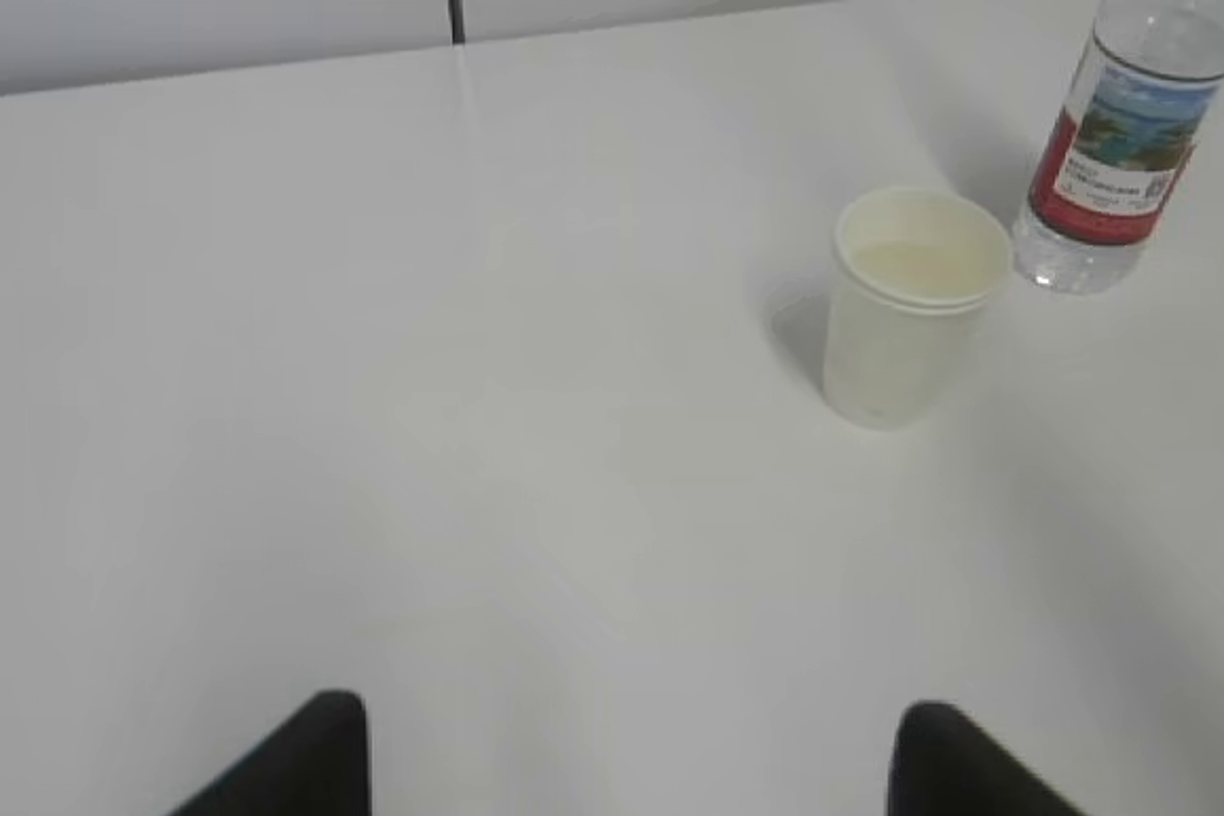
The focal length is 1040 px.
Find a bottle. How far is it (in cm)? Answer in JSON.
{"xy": [1125, 132], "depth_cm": 45.3}
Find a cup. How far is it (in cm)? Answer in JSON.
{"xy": [912, 301], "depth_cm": 39.9}
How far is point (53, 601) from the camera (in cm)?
39.3
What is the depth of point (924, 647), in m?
0.39
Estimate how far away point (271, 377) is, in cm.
47.3
